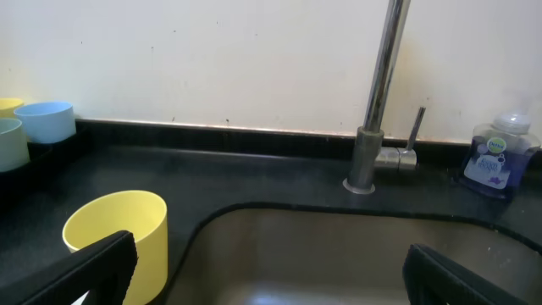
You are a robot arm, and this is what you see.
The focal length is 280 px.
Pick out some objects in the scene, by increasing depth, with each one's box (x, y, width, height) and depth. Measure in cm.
yellow cup: [63, 191, 105, 114]; 26.4 cm
chrome faucet: [343, 0, 82, 194]; 39.2 cm
purple soap bottle: [458, 108, 82, 93]; 39.7 cm
black tray: [0, 128, 92, 81]; 41.5 cm
metal sink: [166, 209, 376, 96]; 42.8 cm
blue cup: [14, 102, 62, 42]; 43.0 cm

